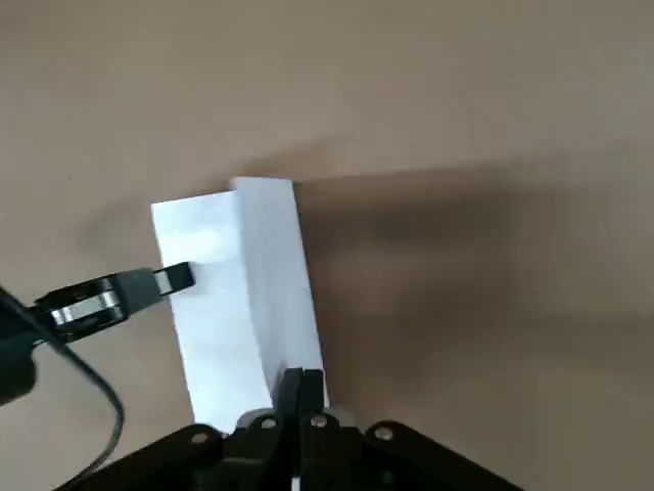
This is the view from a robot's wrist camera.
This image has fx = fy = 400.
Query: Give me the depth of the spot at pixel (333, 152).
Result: Roughly 9.7 in
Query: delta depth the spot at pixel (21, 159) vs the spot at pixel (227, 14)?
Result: Roughly 7.3 in
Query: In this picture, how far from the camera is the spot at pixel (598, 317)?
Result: Roughly 7.4 in
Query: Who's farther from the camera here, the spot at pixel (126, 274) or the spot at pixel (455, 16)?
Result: The spot at pixel (126, 274)
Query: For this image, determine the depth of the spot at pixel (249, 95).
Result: Roughly 10.7 in
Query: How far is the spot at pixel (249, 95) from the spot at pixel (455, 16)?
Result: Roughly 5.5 in
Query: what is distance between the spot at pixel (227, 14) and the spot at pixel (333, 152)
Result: Roughly 5.0 in
